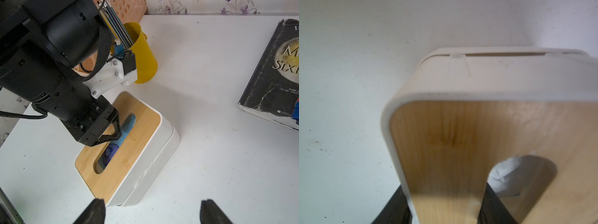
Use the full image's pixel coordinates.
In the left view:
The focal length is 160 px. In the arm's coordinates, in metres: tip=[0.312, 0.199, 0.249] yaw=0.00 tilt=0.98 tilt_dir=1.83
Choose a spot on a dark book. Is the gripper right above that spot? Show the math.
Dark book: pixel (287, 77)
Going straight down, the gripper lands at: (198, 205)
Offset right in the picture ≈ 0.195 m
Offset up in the picture ≈ 0.207 m
Picture right, in the arm's axes = (cos(yaw), sin(yaw)) = (cos(0.00), sin(0.00)) = (1.000, 0.000)
Picture up, in the arm's axes = (-sin(yaw), cos(yaw)) = (0.000, 1.000)
Move = offset right × picture right + offset up × picture up = 0.195 × (1.000, 0.000) + 0.207 × (0.000, 1.000) = (0.195, 0.207) m
Goal = tip + move = (0.312, 0.199) + (0.195, 0.207) = (0.507, 0.406) m
Distance to move = √(0.195² + 0.207²) = 0.284 m
Lined up (within 0.02 m)? 0.284 ≥ 0.02, so no
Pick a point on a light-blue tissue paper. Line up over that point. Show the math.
Light-blue tissue paper: pixel (109, 153)
Going straight down, the gripper lands at: (198, 205)
Offset right in the picture ≈ -0.131 m
Offset up in the picture ≈ 0.076 m
Picture right, in the arm's axes = (cos(yaw), sin(yaw)) = (cos(0.00), sin(0.00)) = (1.000, 0.000)
Picture up, in the arm's axes = (-sin(yaw), cos(yaw)) = (0.000, 1.000)
Move = offset right × picture right + offset up × picture up = -0.131 × (1.000, 0.000) + 0.076 × (0.000, 1.000) = (-0.131, 0.076) m
Goal = tip + move = (0.312, 0.199) + (-0.131, 0.076) = (0.181, 0.275) m
Distance to move = √((-0.131)² + 0.076²) = 0.151 m
Lined up already (within 0.02 m)? 0.151 ≥ 0.02, so no
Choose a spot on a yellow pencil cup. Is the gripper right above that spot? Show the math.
Yellow pencil cup: pixel (143, 52)
Going straight down, the gripper lands at: (198, 205)
Offset right in the picture ≈ -0.083 m
Offset up in the picture ≈ 0.313 m
Picture right, in the arm's axes = (cos(yaw), sin(yaw)) = (cos(0.00), sin(0.00)) = (1.000, 0.000)
Picture up, in the arm's axes = (-sin(yaw), cos(yaw)) = (0.000, 1.000)
Move = offset right × picture right + offset up × picture up = -0.083 × (1.000, 0.000) + 0.313 × (0.000, 1.000) = (-0.083, 0.313) m
Goal = tip + move = (0.312, 0.199) + (-0.083, 0.313) = (0.229, 0.512) m
Distance to move = √((-0.083)² + 0.313²) = 0.324 m
Lined up (within 0.02 m)? 0.324 ≥ 0.02, so no
